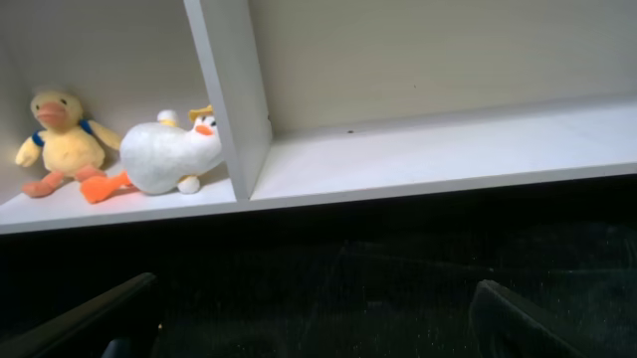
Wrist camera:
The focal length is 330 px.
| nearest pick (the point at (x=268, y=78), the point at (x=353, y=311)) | The point at (x=353, y=311) |
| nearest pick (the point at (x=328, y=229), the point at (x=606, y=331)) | The point at (x=606, y=331) |
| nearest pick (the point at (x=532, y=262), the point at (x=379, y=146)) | The point at (x=532, y=262) |
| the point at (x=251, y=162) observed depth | 34.3 cm |
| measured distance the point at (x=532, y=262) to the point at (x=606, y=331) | 7.8 cm |
